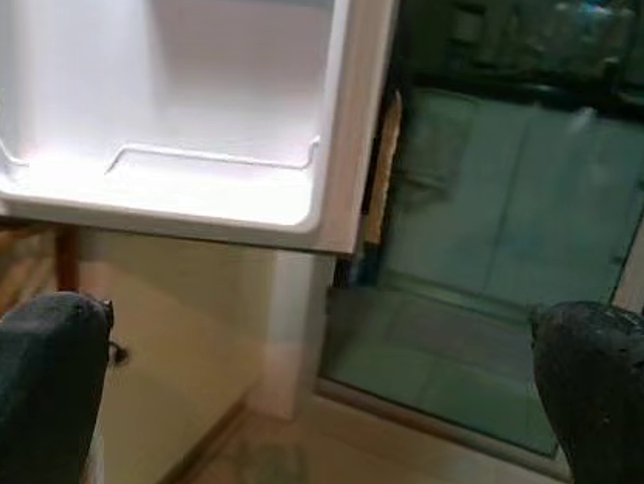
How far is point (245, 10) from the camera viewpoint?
0.49 meters

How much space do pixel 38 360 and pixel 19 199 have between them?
530 mm

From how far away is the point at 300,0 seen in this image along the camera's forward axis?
48.0cm

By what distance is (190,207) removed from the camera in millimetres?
530

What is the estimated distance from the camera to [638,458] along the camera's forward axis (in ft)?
0.25

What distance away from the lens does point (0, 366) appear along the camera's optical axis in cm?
6.7

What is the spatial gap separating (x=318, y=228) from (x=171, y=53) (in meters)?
0.19

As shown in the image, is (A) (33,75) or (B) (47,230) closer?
(A) (33,75)

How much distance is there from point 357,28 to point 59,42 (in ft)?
0.83

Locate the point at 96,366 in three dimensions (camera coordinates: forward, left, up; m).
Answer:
(0.090, 0.033, -0.018)

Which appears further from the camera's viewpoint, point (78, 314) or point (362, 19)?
point (362, 19)

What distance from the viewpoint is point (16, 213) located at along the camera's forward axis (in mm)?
559

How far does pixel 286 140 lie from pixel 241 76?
6.3 centimetres

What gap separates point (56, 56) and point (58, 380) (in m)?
0.52

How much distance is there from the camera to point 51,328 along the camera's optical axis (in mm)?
77

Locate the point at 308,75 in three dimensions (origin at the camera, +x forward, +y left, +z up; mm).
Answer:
(502, 12, 133)

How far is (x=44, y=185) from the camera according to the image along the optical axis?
0.54 meters

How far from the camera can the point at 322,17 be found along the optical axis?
0.48 m

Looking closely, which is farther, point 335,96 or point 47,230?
point 47,230

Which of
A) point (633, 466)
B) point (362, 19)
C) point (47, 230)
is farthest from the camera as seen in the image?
point (47, 230)

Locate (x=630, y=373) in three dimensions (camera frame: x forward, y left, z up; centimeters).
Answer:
(7.7, -3.7, -1.6)

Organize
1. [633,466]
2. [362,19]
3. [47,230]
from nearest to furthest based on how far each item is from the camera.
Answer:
[633,466] < [362,19] < [47,230]

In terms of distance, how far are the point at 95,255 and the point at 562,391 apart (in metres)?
0.71
